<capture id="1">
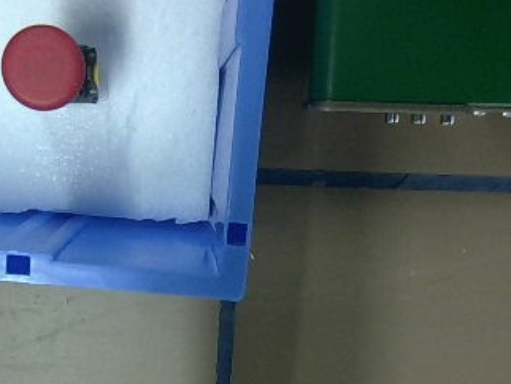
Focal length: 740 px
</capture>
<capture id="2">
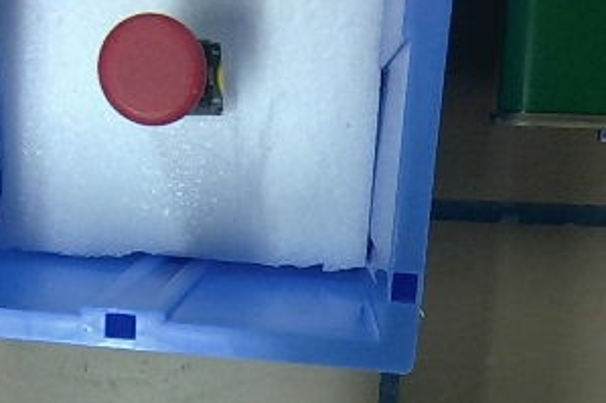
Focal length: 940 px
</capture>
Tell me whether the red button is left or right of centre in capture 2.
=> Left.
